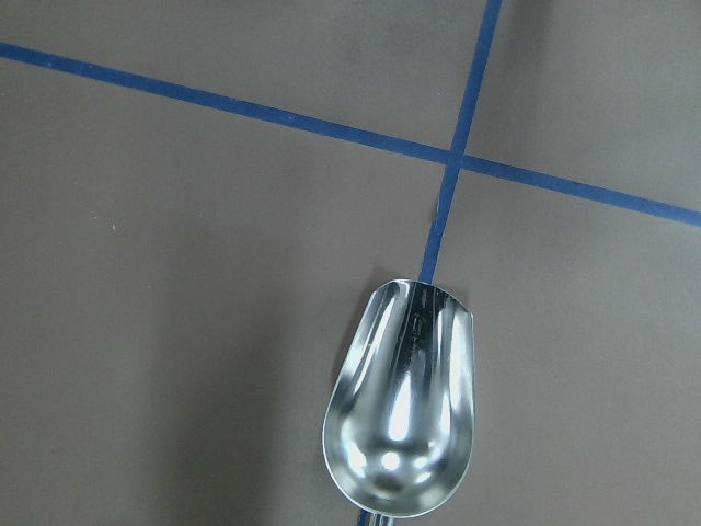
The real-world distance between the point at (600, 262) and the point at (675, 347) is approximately 8.3 cm.
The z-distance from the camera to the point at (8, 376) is 35.2 cm.
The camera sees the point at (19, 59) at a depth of 34.6 cm.
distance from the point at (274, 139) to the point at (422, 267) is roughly 13.7 cm
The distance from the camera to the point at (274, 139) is 35.2 cm.
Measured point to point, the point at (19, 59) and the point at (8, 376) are 21.9 cm apart.
